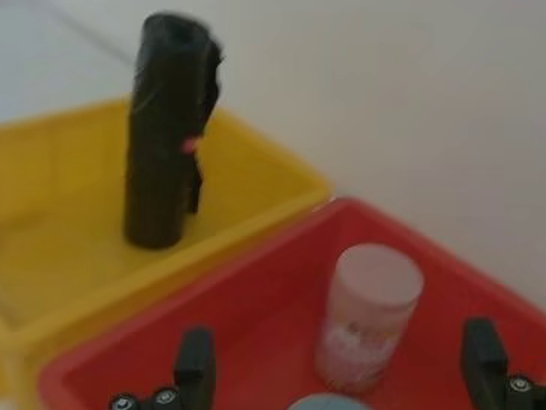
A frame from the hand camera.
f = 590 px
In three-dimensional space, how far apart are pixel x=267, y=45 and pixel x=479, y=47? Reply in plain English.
~0.20 m
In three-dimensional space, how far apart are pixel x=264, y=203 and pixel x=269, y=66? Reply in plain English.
~0.16 m
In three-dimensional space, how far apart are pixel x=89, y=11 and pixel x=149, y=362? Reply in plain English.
~0.53 m
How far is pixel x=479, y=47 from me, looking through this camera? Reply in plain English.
The camera is 0.41 m from pixel x=479, y=47.
